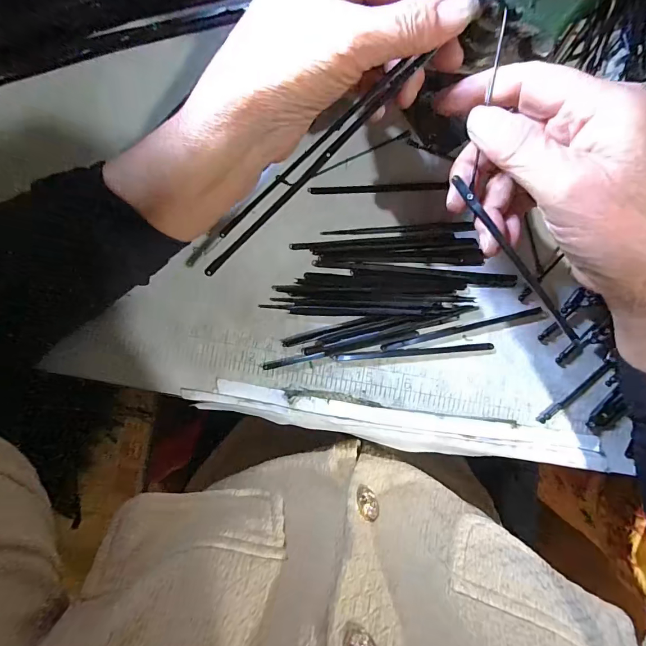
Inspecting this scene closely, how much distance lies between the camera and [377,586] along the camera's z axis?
0.617 ft

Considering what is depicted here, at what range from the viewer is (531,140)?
0.541 ft

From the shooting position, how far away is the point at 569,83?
0.161 metres

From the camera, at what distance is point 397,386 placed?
25.0 centimetres

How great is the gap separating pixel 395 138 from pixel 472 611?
0.840 ft

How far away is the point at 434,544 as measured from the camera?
0.209 meters

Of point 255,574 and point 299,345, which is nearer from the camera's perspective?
point 255,574

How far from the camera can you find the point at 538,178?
163 millimetres

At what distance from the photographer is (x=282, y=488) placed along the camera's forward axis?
0.807ft

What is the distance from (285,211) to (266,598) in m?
0.210

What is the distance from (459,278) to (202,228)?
156mm

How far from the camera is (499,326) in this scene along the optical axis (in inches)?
9.72

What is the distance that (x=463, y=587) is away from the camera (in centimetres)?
18.4

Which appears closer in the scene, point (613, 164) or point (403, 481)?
point (613, 164)

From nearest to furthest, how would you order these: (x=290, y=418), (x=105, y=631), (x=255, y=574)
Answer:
(x=105, y=631)
(x=255, y=574)
(x=290, y=418)

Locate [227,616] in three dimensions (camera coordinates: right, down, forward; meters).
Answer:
(-0.041, 0.126, 0.168)

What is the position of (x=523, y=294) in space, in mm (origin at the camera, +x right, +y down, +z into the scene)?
(125, -18, 245)

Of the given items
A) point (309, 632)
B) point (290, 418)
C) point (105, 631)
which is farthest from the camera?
point (290, 418)

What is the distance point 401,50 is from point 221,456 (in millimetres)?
337

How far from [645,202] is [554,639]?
185 millimetres

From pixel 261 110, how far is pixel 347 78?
0.040 metres

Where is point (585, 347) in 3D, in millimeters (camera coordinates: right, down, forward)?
(166, 16, 247)
